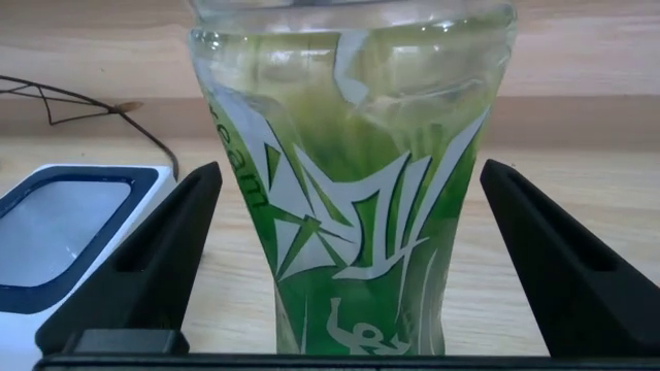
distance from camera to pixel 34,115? Approximately 0.487 m.
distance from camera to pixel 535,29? Approximately 0.362 m.
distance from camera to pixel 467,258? Approximately 0.216 m.
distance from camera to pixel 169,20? Approximately 0.449 m.
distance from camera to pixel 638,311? Approximately 0.066 m.
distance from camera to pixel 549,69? Approximately 0.382 m.
